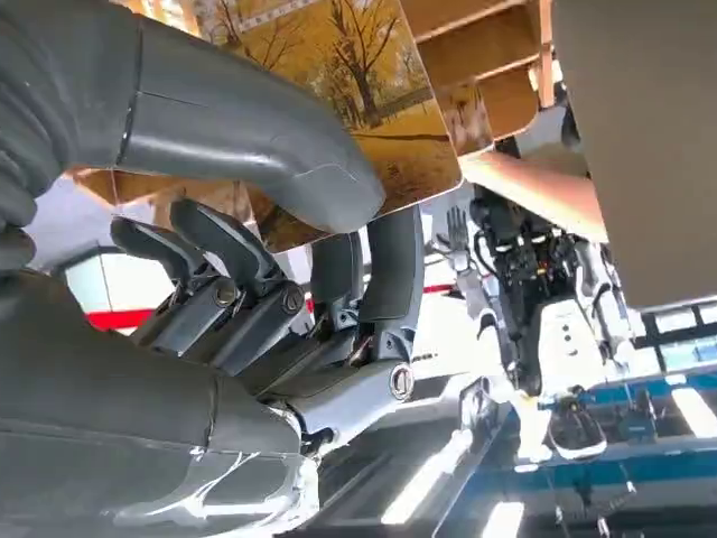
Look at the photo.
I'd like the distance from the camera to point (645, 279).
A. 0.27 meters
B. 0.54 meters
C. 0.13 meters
A
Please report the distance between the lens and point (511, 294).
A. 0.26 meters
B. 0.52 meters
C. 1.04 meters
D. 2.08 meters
D
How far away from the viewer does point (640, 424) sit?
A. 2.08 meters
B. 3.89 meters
B
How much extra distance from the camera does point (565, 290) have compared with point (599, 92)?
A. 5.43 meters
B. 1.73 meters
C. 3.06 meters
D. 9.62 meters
B
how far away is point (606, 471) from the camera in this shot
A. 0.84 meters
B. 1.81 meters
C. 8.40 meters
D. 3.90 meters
D
